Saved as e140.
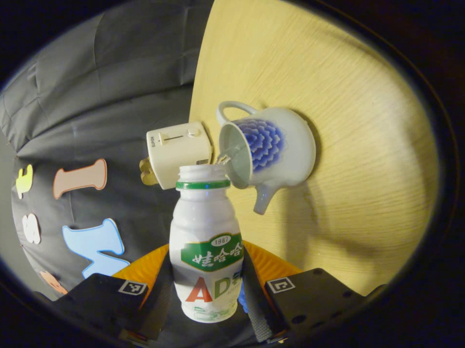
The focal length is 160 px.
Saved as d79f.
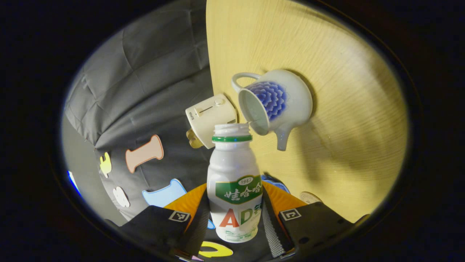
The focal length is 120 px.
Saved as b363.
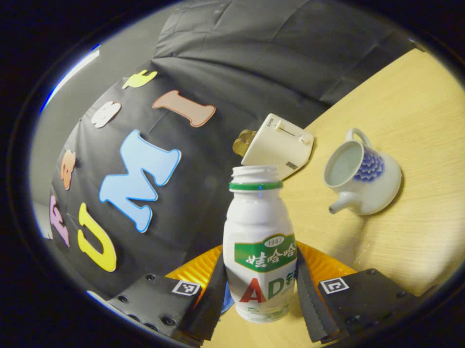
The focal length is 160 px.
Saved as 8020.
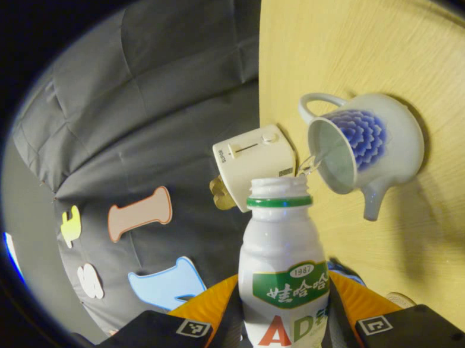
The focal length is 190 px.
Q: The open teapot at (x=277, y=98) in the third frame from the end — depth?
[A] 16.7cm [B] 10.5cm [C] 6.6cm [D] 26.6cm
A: B
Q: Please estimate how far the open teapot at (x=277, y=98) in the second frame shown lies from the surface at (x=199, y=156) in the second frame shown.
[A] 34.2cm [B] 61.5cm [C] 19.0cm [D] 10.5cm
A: B
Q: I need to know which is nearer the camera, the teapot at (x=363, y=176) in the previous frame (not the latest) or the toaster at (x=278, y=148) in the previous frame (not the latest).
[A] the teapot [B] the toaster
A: A
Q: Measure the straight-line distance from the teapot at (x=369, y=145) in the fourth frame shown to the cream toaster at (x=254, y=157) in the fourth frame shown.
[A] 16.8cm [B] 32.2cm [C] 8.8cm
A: B
